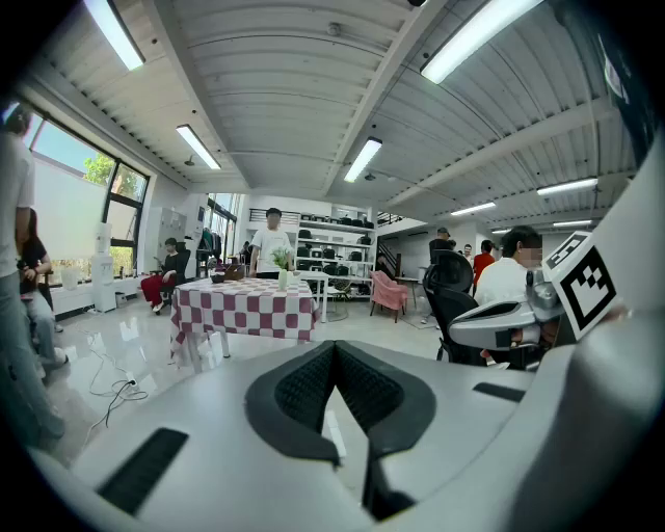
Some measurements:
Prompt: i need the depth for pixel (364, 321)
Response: It's about 2.54 m away.

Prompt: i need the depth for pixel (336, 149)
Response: It's about 2.28 m away.

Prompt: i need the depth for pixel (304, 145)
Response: It's about 2.24 m away.

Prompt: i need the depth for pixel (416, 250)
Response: It's about 6.09 m away.

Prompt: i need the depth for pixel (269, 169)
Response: It's about 2.95 m away.

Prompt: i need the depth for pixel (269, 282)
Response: It's about 1.19 m away.

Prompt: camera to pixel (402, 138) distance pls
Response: Roughly 1.83 m.

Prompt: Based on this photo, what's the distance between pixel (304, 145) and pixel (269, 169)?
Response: Just about 1.15 m.

